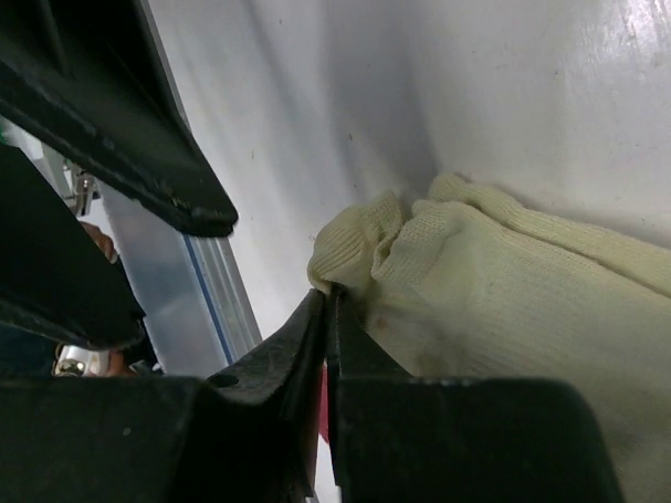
I'd like to know the distance between the point at <91, 157> and the point at <286, 3>. Give it in cm.
About 11.6 cm, straight-line.
How far is the point at <91, 157> from where the picture was taken (cm)?
Estimated at 7.2 cm.
i need the depth for the point at <85, 42>
Give it in cm.
Around 9.1 cm.
